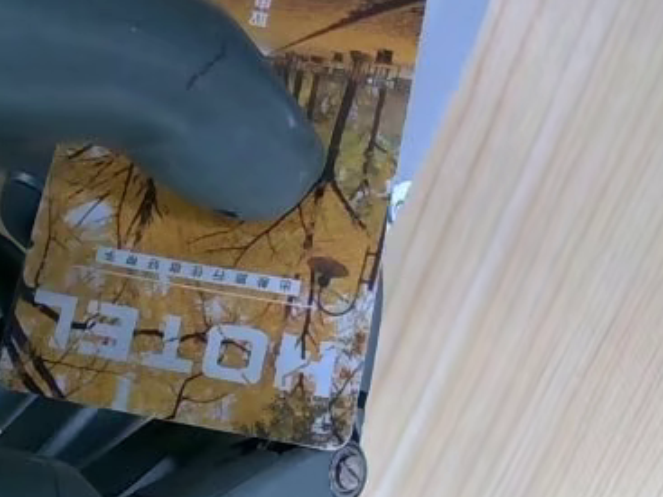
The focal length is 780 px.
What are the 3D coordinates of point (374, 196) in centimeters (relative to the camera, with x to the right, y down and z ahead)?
(0.7, -0.8, 12.5)

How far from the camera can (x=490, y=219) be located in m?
0.211

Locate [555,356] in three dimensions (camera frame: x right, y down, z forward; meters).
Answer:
(0.065, 0.032, 0.229)

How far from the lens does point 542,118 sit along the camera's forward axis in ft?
0.686

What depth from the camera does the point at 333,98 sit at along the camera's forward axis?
0.128 m

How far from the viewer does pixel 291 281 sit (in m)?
0.121

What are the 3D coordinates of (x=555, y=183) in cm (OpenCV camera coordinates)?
(6.0, -1.7, 21.5)

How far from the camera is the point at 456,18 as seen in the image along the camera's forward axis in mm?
170

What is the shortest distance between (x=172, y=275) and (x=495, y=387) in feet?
0.431

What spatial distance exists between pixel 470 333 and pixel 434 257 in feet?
0.085

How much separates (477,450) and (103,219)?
0.146 meters

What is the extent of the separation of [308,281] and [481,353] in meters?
0.111

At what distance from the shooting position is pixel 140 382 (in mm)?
117

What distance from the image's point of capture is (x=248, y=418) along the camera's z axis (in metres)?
0.117

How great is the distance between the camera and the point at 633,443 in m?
0.249

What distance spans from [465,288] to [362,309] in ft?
0.318

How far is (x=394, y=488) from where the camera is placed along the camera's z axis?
0.220m

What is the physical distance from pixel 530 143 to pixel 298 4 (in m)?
0.097
